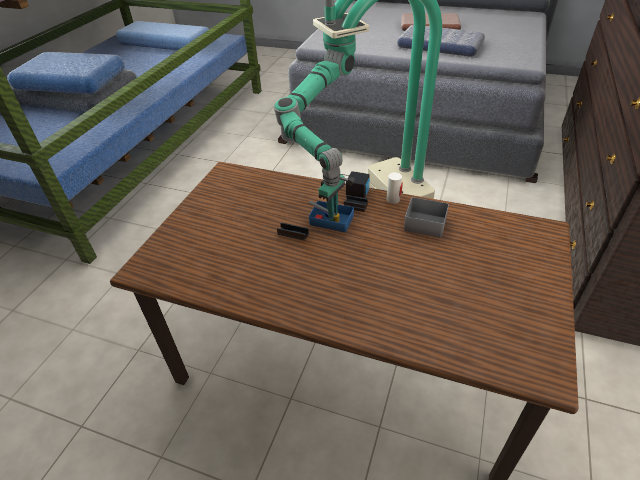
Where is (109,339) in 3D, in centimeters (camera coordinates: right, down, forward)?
(-117.7, 55.6, 259.5)

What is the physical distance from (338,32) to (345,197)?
2.369ft

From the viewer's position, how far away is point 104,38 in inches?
197.88

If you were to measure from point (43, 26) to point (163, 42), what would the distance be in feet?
3.89

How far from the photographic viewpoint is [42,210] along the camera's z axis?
349.7 centimetres

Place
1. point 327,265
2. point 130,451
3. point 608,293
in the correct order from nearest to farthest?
1. point 327,265
2. point 130,451
3. point 608,293

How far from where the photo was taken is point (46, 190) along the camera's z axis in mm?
2659

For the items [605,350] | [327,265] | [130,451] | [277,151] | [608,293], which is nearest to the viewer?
[327,265]

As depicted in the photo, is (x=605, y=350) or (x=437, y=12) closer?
(x=437, y=12)

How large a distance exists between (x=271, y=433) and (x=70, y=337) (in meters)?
1.31

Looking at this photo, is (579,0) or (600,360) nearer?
(600,360)

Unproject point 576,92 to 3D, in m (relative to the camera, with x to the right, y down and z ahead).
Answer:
(2.021, -1.162, 3.658)

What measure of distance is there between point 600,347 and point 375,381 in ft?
3.96

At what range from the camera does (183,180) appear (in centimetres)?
371.9

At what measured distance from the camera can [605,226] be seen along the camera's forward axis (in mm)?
2239

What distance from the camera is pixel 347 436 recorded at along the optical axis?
2140 millimetres

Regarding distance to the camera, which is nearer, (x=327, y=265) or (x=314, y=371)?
(x=327, y=265)

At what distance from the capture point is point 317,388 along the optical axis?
232.4 centimetres

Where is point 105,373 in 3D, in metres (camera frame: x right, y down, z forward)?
(-1.125, 0.700, 2.435)

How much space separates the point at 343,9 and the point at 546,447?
2.18 m

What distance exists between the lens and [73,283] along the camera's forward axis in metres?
2.92

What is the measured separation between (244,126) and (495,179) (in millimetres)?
2272

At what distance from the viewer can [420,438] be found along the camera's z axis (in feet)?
6.96
